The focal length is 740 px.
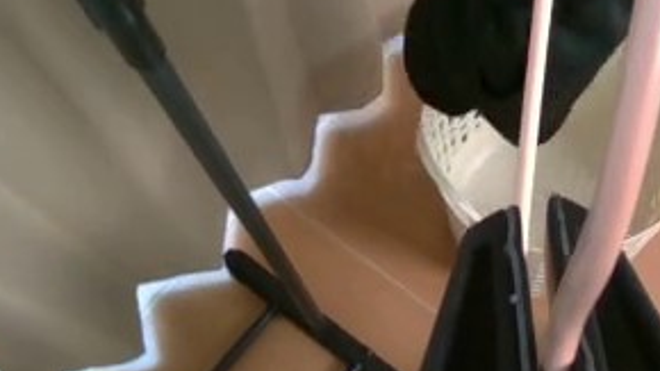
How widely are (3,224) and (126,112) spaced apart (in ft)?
0.578

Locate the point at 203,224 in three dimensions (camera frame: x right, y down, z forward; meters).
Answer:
(-0.183, 0.061, 1.175)

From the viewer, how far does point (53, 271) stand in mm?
979

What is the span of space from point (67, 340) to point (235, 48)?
43.7cm

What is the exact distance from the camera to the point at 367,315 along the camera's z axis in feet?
3.963

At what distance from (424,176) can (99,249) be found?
0.529 metres

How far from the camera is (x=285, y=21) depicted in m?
1.037

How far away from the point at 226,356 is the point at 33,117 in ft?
1.773

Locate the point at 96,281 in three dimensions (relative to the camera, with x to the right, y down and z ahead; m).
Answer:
(-0.317, 0.136, 1.110)

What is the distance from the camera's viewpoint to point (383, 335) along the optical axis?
1.186 m

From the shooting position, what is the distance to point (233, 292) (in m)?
1.271

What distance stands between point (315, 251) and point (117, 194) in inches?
15.16

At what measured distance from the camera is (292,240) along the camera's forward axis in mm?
1294

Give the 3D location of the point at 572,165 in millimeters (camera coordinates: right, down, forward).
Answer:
(384, -35, 1155)

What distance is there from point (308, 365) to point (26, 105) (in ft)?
1.947

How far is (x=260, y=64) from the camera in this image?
1.017 m

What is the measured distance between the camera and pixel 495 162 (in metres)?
1.247

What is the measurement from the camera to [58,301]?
0.974 metres
